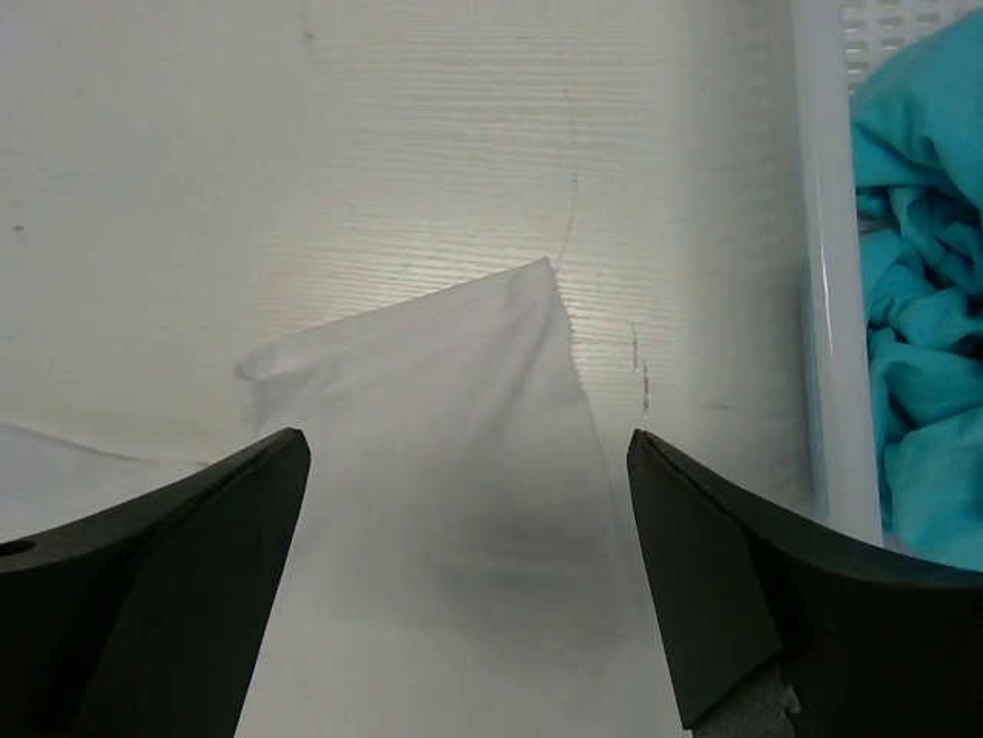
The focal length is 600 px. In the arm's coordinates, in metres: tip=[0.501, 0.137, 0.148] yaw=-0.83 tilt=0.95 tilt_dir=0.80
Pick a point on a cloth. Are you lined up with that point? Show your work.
Cloth: pixel (916, 111)
Where the gripper would land if lowered straight down: (502, 431)
Error right in the image ≈ 0.155 m
Error up in the image ≈ 0.117 m
Image right, in the arm's axes = (cos(yaw), sin(yaw)) = (cos(-0.83), sin(-0.83)) = (0.675, -0.738)
Image up, in the arm's axes = (-sin(yaw), cos(yaw)) = (0.738, 0.675)
Move = error right × image right + error up × image up = 0.155 × (0.675, -0.738) + 0.117 × (0.738, 0.675) = (0.191, -0.035) m
Target = tip + move = (0.501, 0.137) + (0.191, -0.035) = (0.692, 0.102) m
Length of the move = √(0.191² + (-0.035)²) = 0.194 m
Lined up (within 0.02 m)? 0.194 ≥ 0.02, so no
